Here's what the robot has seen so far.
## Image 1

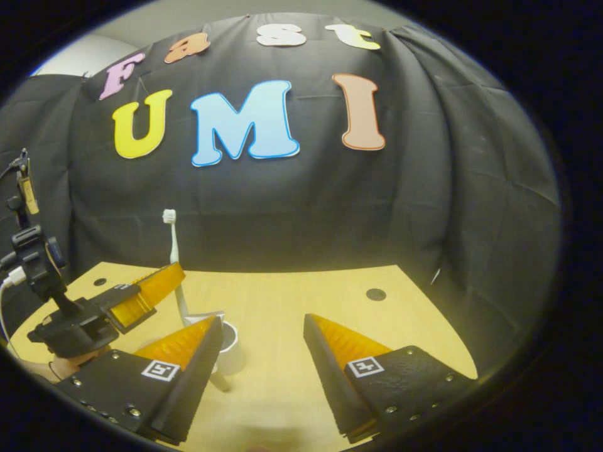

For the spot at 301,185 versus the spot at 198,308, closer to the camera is the spot at 198,308.
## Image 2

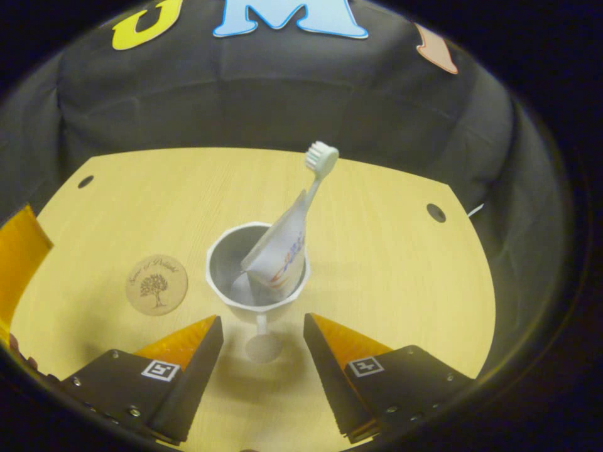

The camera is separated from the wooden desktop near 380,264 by 27.4cm.
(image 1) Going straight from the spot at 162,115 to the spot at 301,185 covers 65.1cm.
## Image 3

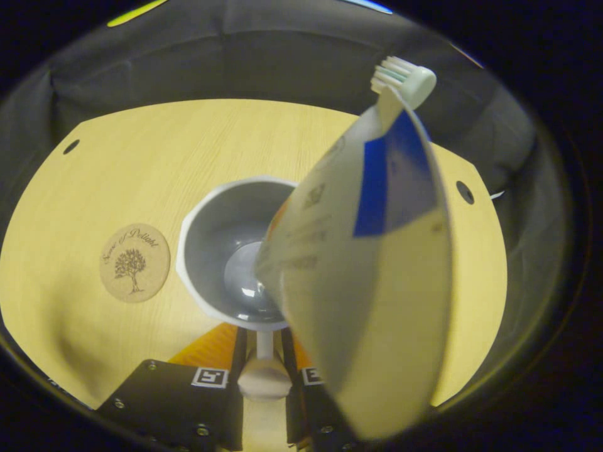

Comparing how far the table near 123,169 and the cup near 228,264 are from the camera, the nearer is the cup.
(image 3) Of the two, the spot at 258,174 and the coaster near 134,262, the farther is the spot at 258,174.
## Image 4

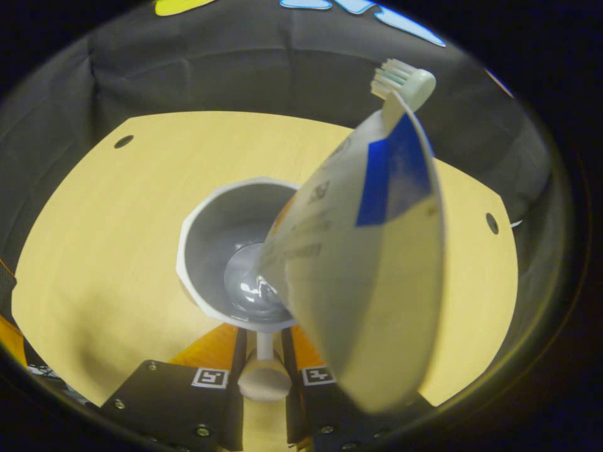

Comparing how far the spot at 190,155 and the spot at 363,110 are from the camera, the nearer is the spot at 190,155.
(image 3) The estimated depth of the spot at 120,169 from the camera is 19.1cm.
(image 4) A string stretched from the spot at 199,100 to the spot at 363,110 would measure 45.5cm.
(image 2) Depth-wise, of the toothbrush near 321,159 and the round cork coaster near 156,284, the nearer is the toothbrush.
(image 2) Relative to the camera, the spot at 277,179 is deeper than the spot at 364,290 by 12.0cm.
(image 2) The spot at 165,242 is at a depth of 23.9cm.
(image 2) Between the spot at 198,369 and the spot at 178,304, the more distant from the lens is the spot at 178,304.
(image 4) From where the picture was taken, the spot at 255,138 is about 31.7cm away.
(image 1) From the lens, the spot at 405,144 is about 58.0cm away.
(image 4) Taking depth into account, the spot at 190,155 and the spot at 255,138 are 11.8cm apart.
